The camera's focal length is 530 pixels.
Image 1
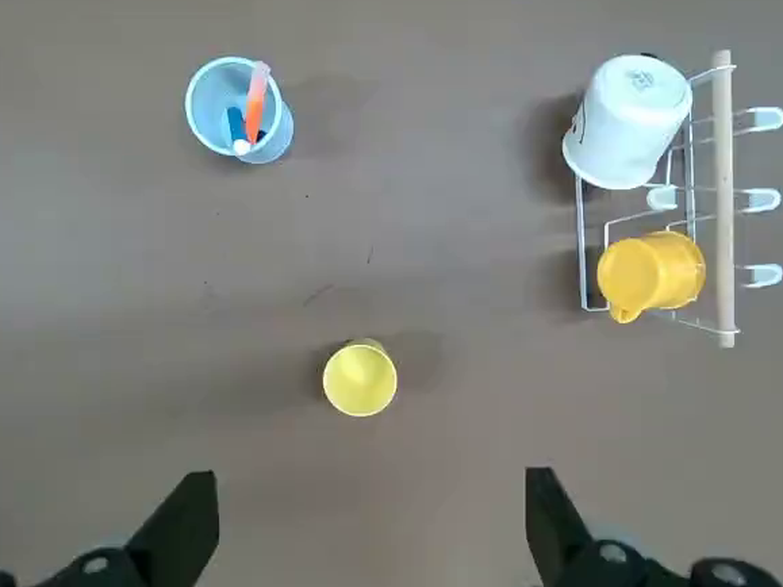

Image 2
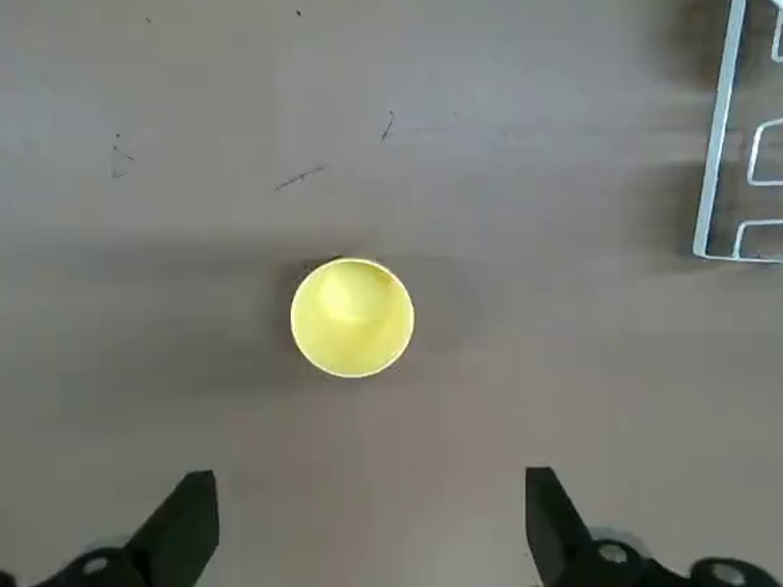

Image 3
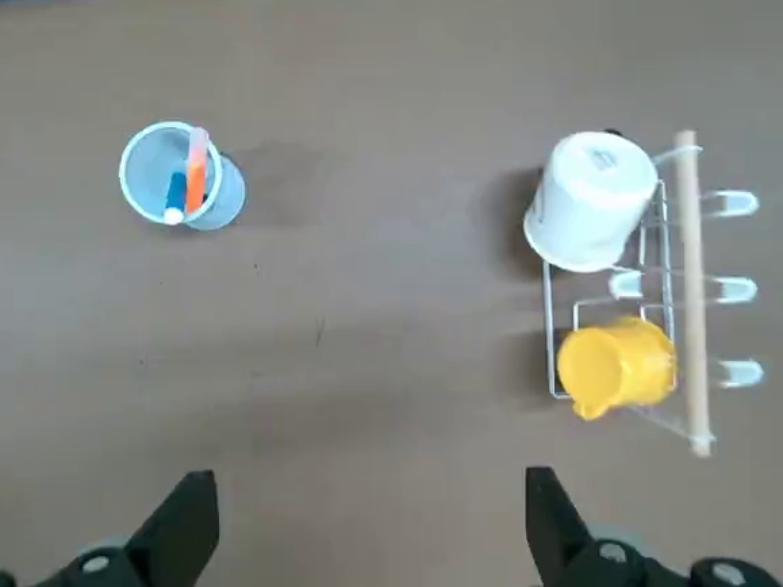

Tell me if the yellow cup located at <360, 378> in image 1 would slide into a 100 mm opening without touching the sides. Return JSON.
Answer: {"value": true}
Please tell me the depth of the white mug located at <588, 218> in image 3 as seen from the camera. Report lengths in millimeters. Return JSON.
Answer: {"value_mm": 418}
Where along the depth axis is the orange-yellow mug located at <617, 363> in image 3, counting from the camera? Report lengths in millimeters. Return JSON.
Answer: {"value_mm": 410}
